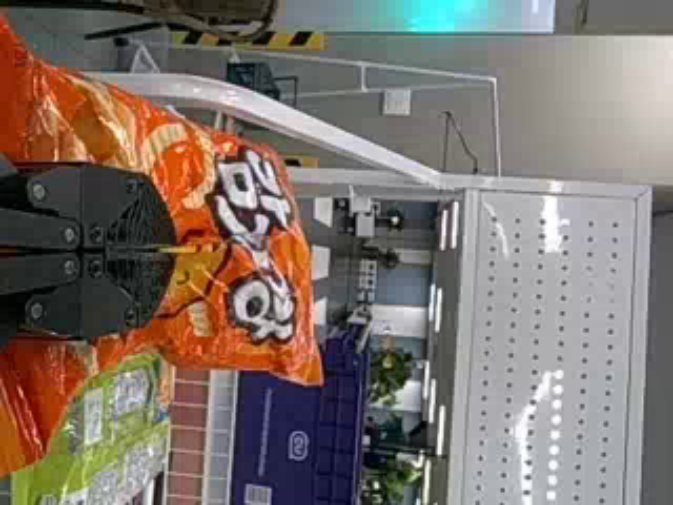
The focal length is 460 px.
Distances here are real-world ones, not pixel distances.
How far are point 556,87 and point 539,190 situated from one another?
1.954 m

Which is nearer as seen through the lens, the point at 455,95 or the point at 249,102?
the point at 249,102

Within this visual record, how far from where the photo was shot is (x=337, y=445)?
3.682ft

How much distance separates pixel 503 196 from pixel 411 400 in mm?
7924

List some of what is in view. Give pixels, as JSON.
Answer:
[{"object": "orange bag", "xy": [135, 127]}]

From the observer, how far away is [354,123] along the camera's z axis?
223.3 centimetres

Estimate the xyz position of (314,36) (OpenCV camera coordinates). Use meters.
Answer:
(-0.112, -1.096, 2.300)

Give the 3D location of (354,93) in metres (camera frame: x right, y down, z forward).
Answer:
(0.087, -0.777, 2.224)

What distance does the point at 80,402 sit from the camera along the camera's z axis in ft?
1.095

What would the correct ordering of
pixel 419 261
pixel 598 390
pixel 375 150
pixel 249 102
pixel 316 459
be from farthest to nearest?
pixel 419 261
pixel 316 459
pixel 598 390
pixel 375 150
pixel 249 102

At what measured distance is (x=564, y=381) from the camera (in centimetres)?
50.3

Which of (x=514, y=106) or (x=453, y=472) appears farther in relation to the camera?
(x=514, y=106)

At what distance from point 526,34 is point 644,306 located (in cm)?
211.2

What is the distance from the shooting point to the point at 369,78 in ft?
7.388

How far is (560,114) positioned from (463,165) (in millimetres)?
510

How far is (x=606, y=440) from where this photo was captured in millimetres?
500

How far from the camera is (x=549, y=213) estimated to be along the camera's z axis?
0.511 meters

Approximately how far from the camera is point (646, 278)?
19.62 inches
